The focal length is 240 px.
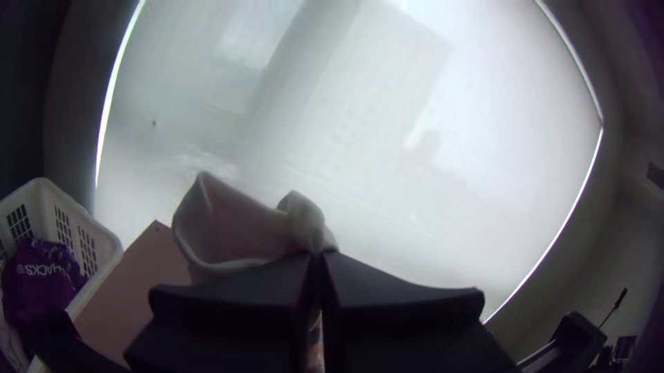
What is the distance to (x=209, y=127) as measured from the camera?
0.535 meters

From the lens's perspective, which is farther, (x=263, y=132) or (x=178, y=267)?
(x=263, y=132)

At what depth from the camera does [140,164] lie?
0.562 metres

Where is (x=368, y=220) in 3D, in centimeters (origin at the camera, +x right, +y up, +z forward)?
(14.3, -7.9, 63.4)

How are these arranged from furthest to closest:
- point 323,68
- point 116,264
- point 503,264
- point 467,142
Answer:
point 503,264
point 467,142
point 323,68
point 116,264

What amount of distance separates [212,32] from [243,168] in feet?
1.187

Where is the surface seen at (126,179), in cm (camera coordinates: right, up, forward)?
(-59.6, 3.5, 57.9)

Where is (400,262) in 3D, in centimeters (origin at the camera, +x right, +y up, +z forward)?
(26.6, -22.6, 69.3)

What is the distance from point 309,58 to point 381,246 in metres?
0.540

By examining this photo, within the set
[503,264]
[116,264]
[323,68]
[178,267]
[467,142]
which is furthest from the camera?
[503,264]

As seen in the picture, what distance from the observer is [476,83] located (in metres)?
0.495

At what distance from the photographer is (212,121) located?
0.530 metres

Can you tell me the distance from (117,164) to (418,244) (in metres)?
0.979

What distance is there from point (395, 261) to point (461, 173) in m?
0.333

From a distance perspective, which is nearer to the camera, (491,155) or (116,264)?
(116,264)

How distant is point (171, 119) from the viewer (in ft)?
1.713

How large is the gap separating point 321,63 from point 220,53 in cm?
24.3

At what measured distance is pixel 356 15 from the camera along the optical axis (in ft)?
1.462

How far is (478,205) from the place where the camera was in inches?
24.80

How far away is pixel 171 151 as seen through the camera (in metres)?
0.553

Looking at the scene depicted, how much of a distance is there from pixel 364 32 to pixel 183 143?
0.526 metres

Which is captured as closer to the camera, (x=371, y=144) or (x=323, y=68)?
(x=323, y=68)

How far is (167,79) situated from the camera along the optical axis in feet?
1.587
